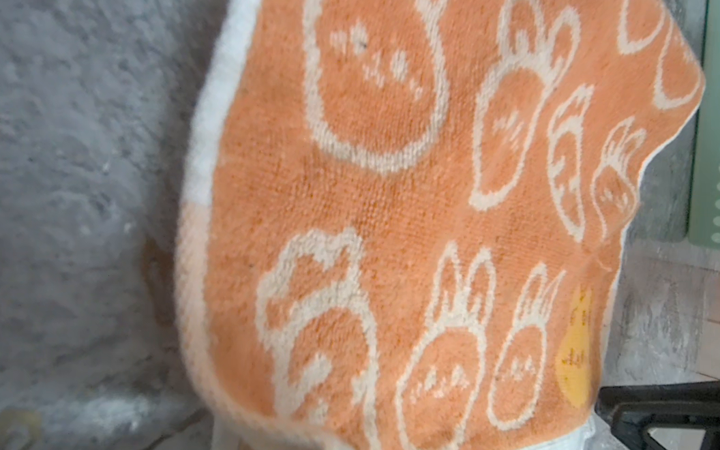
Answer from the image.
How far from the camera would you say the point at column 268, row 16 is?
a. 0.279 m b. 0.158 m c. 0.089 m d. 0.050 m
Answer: c
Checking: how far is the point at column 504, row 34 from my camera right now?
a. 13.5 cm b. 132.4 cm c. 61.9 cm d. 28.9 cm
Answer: a
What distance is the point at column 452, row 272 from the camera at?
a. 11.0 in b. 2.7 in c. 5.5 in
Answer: c
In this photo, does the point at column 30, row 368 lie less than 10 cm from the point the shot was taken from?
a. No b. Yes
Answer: b
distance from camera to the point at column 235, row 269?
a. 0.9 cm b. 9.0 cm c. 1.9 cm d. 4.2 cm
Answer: b
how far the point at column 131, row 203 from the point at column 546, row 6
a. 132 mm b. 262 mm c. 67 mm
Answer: a
